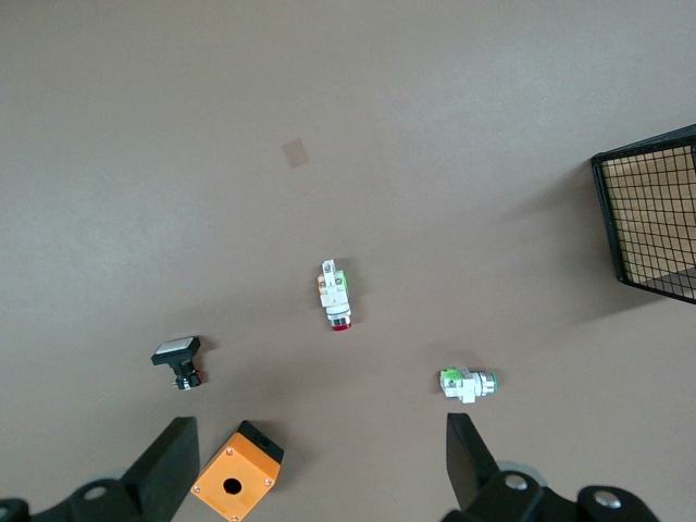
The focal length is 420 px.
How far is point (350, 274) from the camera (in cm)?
51.8
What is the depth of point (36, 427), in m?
0.557
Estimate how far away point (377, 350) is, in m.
0.532
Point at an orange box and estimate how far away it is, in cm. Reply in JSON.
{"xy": [237, 473], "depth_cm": 49.2}
